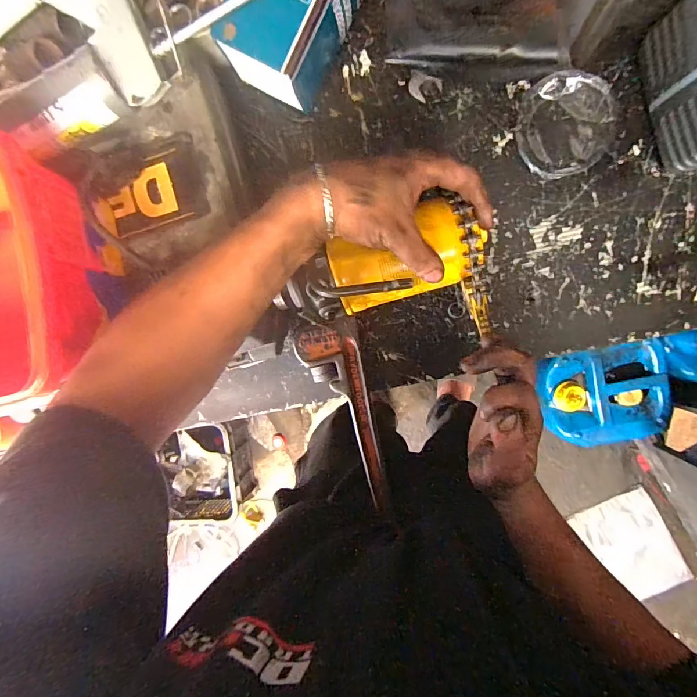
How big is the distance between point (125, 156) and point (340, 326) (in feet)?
0.853

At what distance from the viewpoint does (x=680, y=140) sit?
36.3cm

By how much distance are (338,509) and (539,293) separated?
0.325 meters

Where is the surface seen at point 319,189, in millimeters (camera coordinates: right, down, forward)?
(-20, -113, 284)

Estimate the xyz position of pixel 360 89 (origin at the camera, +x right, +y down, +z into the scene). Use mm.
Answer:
(13, -277, 430)

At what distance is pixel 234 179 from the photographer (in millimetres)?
386

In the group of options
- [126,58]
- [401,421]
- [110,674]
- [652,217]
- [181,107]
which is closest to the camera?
[110,674]

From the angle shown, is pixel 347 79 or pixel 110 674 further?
pixel 347 79

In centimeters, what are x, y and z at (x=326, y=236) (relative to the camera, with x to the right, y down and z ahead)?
(-1.7, -8.6, 30.9)

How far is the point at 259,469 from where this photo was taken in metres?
1.491

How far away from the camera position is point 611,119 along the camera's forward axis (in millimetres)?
404

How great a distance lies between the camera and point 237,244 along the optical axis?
0.282m

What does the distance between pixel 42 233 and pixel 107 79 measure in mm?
145

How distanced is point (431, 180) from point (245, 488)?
4.498 feet

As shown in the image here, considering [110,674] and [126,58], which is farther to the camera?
[126,58]

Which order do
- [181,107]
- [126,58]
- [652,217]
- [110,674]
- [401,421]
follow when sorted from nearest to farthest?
[110,674] → [126,58] → [181,107] → [652,217] → [401,421]

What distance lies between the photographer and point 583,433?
97.6 cm

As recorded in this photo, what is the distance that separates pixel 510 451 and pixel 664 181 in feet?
1.099

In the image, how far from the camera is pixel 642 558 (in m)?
1.389

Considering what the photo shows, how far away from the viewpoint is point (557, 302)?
1.432 ft

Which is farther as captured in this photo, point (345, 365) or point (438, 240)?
point (345, 365)

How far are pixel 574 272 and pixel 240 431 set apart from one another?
1265 mm

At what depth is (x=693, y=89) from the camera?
0.331m
